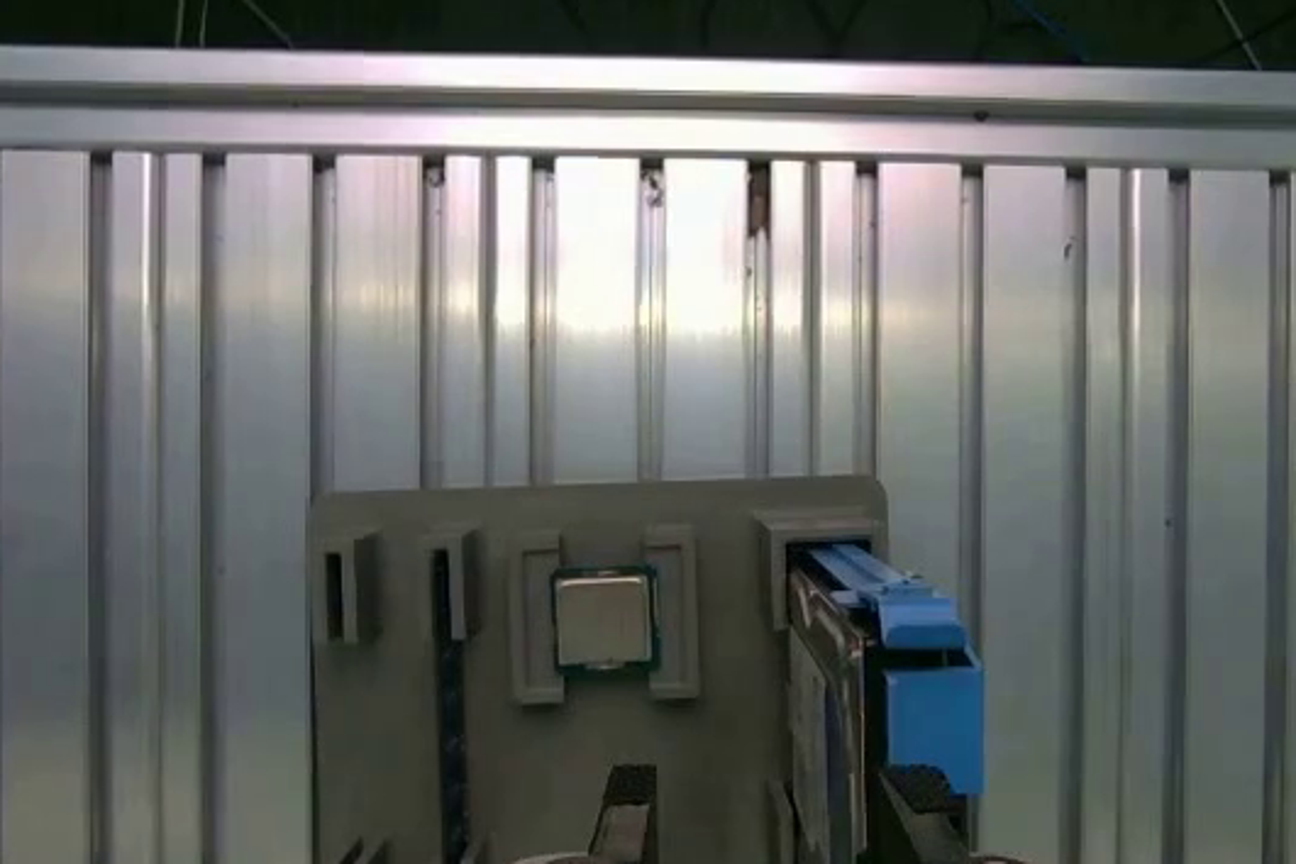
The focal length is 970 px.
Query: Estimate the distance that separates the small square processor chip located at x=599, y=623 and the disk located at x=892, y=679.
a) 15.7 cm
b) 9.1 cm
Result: a
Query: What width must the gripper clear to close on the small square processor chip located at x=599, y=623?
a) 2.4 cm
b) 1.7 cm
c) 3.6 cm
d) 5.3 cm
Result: c
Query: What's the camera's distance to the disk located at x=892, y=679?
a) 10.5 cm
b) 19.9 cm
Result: b
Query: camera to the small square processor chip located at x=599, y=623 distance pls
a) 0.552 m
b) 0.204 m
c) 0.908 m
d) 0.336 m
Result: d
